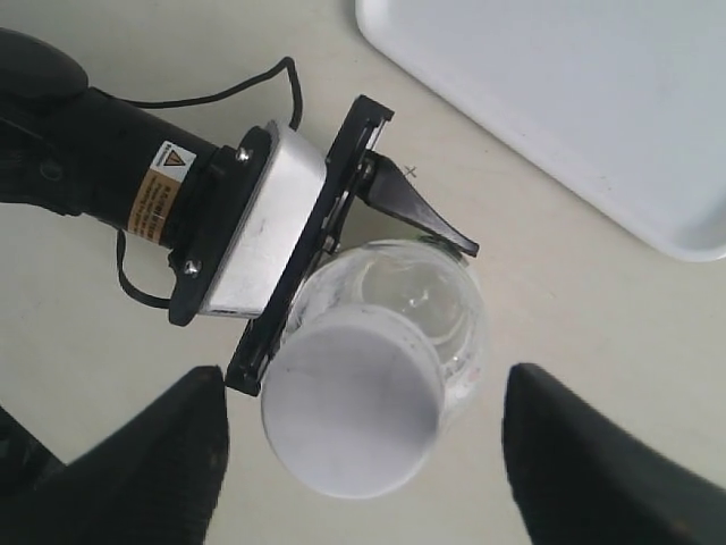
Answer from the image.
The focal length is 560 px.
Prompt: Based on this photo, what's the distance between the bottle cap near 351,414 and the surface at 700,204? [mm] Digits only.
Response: 275

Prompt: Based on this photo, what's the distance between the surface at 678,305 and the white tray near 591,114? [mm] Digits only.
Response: 118

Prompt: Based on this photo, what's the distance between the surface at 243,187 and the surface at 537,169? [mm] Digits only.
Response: 200

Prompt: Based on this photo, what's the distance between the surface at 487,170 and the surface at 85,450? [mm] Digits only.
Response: 357

